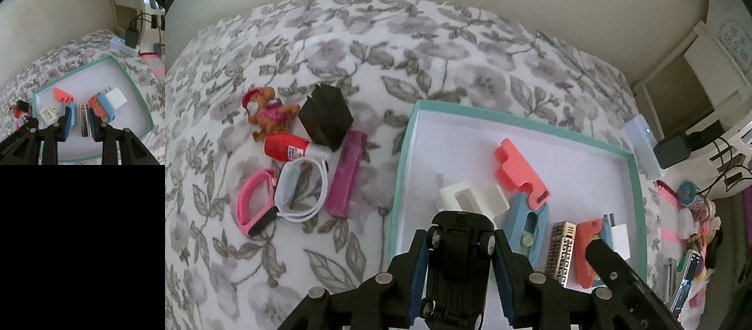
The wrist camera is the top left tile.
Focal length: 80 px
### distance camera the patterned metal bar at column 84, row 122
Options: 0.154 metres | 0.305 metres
0.154 metres

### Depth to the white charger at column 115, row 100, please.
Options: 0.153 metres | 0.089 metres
0.153 metres

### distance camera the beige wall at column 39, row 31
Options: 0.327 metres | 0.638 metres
0.327 metres

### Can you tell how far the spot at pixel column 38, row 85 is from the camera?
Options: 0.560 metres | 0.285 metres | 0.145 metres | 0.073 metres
0.285 metres

